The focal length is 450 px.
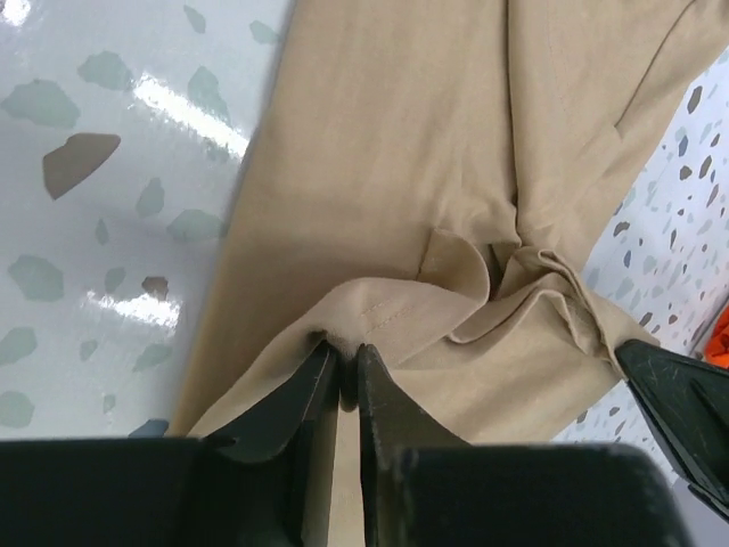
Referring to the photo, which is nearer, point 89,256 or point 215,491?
point 215,491

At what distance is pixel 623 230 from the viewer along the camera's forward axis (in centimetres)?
32.8

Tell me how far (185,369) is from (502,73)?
200 millimetres

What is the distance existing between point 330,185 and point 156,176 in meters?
0.067

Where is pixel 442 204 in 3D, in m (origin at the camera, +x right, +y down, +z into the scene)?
(0.034, -0.035, 0.217)

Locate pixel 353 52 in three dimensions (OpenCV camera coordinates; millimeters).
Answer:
(-7, -89, 174)

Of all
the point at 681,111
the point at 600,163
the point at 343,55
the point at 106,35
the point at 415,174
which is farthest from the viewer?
the point at 681,111

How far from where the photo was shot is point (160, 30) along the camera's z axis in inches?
5.49

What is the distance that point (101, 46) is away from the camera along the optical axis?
0.438 feet

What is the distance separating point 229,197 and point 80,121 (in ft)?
0.171

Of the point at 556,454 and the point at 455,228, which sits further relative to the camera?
the point at 455,228

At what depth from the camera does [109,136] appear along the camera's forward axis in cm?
14.2

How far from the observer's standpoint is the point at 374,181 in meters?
0.198

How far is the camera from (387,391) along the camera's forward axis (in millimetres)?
98

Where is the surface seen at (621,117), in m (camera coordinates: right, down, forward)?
(0.144, -0.092, 0.253)

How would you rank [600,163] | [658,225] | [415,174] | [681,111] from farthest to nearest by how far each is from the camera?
[658,225] → [681,111] → [600,163] → [415,174]

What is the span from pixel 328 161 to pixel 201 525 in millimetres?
154

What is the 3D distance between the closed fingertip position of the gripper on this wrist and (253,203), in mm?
69

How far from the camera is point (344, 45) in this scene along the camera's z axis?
0.171 meters

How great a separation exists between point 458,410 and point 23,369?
19.8 centimetres

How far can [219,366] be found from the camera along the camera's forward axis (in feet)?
0.613

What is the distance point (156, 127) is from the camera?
148 mm

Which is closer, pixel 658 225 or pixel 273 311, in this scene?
pixel 273 311

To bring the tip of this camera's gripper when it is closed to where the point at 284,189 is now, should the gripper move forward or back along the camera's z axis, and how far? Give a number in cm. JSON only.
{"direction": "forward", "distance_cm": 2.9}

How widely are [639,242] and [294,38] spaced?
1.009ft

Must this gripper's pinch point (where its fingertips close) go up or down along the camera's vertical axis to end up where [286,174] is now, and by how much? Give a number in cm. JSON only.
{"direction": "up", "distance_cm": 6.5}

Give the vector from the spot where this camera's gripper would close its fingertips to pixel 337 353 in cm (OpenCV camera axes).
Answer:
(-0.3, 0.0, -0.6)
